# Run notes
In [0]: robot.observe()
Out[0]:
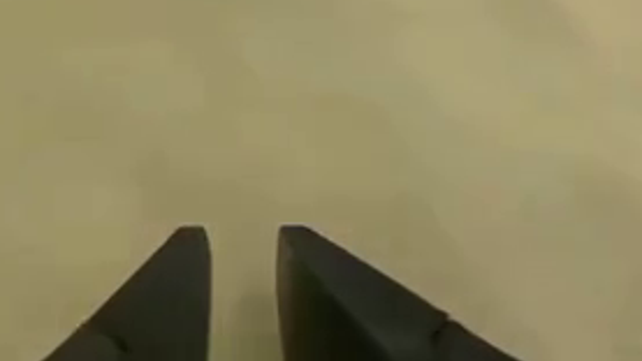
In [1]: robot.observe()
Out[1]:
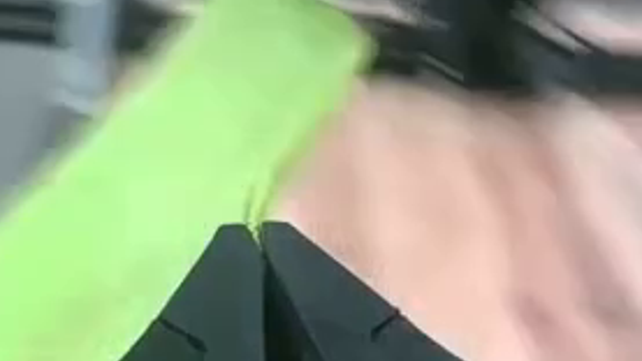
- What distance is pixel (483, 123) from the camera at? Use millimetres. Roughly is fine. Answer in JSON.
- {"answer_mm": 690}
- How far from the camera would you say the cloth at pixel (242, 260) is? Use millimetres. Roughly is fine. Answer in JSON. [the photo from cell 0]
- {"answer_mm": 133}
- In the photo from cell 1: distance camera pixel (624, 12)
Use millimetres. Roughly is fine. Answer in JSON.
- {"answer_mm": 891}
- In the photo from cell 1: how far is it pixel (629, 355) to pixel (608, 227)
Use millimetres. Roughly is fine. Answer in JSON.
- {"answer_mm": 123}
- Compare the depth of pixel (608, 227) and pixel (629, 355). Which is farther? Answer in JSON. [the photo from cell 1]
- {"answer": "pixel (608, 227)"}
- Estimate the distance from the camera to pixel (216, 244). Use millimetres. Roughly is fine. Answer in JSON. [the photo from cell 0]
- {"answer_mm": 133}
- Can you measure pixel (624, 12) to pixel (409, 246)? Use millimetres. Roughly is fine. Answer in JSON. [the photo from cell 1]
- {"answer_mm": 494}
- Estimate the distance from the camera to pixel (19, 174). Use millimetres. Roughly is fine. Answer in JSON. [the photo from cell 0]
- {"answer_mm": 135}
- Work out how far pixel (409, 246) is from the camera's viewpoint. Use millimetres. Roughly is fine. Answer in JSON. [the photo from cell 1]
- {"answer_mm": 545}
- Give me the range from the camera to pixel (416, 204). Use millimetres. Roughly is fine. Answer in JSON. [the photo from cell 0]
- {"answer_mm": 143}
